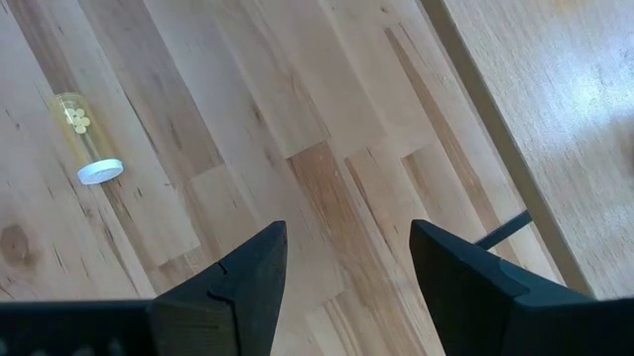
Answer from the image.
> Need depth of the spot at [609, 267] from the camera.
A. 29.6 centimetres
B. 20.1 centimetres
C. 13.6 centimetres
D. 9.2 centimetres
C
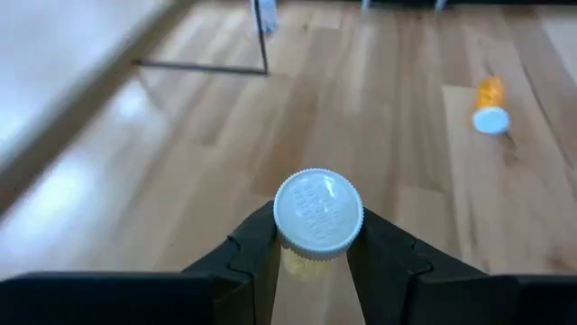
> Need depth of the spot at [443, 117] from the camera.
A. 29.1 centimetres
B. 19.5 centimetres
A
